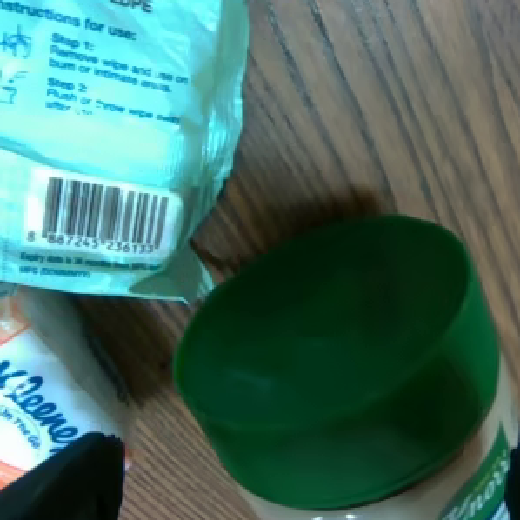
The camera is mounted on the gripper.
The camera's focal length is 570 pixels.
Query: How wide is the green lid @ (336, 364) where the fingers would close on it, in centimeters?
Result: 6.0 cm
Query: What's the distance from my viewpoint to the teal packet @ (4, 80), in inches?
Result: 3.9 in
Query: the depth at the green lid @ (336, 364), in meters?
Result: 0.106 m
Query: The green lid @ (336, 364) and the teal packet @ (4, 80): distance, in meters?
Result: 0.078 m
